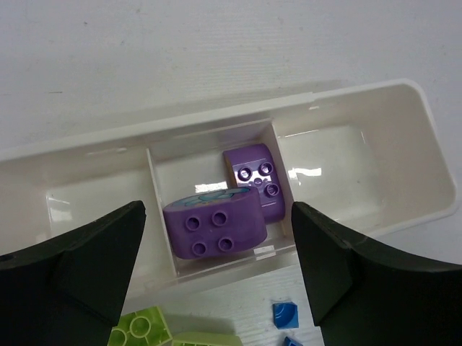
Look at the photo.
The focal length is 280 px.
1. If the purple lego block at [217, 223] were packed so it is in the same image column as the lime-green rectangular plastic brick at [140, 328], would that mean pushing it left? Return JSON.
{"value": "yes"}
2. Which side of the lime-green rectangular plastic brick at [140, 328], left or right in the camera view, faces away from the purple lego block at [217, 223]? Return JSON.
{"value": "left"}
